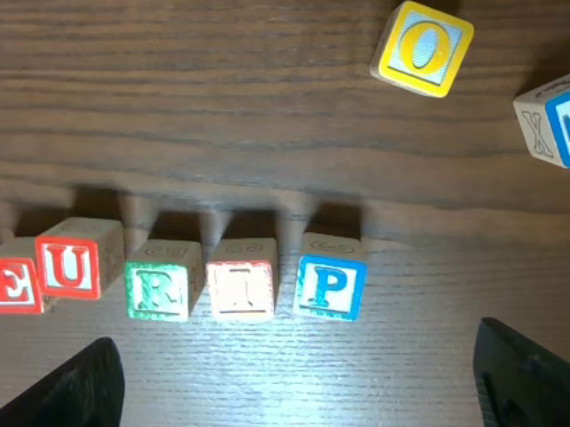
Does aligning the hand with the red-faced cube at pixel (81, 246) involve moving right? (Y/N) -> N
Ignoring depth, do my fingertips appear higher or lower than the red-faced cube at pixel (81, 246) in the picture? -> Lower
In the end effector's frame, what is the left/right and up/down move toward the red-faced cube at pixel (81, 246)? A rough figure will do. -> Left by 9 cm, down by 3 cm
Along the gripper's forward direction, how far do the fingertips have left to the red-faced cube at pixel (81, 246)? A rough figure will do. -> About 11 cm
